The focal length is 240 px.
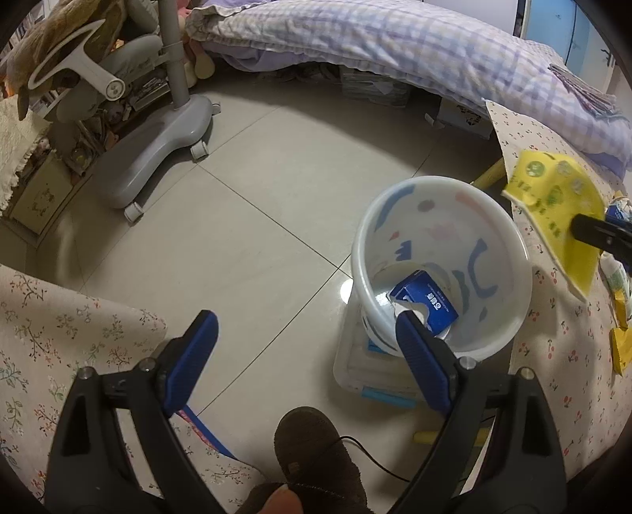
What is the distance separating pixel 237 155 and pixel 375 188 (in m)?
0.443

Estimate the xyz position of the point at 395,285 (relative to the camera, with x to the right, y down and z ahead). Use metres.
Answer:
(0.148, 0.061, 0.383)

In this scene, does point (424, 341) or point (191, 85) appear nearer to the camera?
point (424, 341)

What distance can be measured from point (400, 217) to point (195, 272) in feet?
1.575

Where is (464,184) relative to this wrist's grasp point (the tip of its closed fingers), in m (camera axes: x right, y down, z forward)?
(0.170, -0.104, 0.085)

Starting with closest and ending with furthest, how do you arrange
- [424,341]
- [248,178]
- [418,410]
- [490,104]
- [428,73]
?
[424,341], [490,104], [418,410], [428,73], [248,178]

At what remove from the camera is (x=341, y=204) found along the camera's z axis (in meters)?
0.594

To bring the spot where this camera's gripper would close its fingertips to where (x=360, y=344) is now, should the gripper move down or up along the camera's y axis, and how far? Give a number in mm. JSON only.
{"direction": "down", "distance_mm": 104}

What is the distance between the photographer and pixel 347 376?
0.309 meters

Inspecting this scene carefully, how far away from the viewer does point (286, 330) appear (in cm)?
46.6

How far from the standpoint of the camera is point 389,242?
307mm

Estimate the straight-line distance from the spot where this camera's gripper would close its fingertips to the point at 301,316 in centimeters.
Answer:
36.1

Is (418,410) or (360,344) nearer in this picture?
(360,344)

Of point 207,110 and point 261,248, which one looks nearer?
point 261,248

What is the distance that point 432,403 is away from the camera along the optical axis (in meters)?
0.064

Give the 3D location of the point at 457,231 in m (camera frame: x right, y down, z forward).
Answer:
(0.188, -0.021, 0.262)

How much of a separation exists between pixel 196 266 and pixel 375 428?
0.537 m

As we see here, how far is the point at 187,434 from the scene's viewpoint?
0.308m

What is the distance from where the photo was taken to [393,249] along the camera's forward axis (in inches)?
13.02

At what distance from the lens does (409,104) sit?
31.32 inches

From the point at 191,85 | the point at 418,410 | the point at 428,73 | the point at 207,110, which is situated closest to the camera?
the point at 418,410

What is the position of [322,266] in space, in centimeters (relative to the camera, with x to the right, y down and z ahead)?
(3.5, 3.8, 52.3)

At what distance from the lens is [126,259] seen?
588 mm

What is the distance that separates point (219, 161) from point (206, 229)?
26.2cm

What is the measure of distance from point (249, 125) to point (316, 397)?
0.870m

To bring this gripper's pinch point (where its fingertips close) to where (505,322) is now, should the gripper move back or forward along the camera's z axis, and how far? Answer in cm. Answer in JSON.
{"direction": "forward", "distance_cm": 3.2}

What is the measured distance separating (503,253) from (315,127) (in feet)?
2.335
